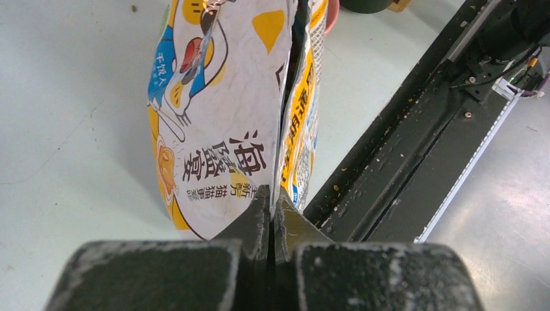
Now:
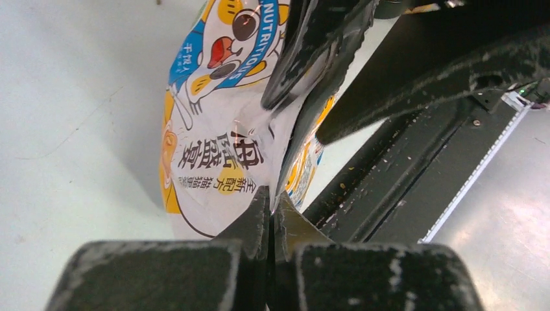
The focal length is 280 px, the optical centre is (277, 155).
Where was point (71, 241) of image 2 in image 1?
[62, 265]
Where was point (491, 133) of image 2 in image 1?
[483, 125]
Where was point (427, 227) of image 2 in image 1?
[423, 224]
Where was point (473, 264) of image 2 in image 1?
[470, 257]
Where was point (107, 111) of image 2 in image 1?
[88, 127]
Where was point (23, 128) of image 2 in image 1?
[1, 152]
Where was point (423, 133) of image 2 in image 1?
[414, 129]
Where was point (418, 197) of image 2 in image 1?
[413, 195]
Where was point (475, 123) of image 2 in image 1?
[467, 115]
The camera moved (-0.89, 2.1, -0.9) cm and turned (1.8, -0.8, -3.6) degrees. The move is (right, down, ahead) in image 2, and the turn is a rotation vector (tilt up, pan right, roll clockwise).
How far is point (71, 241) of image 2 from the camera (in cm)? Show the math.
Same point in image 1: (62, 265)
Lens distortion: small
With the camera's turn undone = (62, 265) rotated by (-1.8, 0.8, 3.6) degrees = (59, 260)
Shift in y = 260 - 241 = 19 px
Pixels from centre = 260 - 155 = 105 px
Depth = (focal length * move down - pixels from centre * move ahead) / shift = (280 * 2.1 - 105 * (-0.9)) / 19 = (588 - (-94.5)) / 19 = 682.5 / 19 = 35.9 cm
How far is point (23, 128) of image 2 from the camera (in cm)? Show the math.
Same point in image 1: (1, 152)
Lens distortion: small
With the camera's turn undone = (1, 152) rotated by (-1.8, 0.8, 3.6) degrees = (9, 144)
Shift in y = 144 - 128 = 16 px
Pixels from centre = 144 - 155 = -11 px
Depth = (focal length * move down - pixels from centre * move ahead) / shift = (280 * 2.1 - (-11) * (-0.9)) / 16 = (588 - 9.9) / 16 = 578.1 / 16 = 36.1 cm
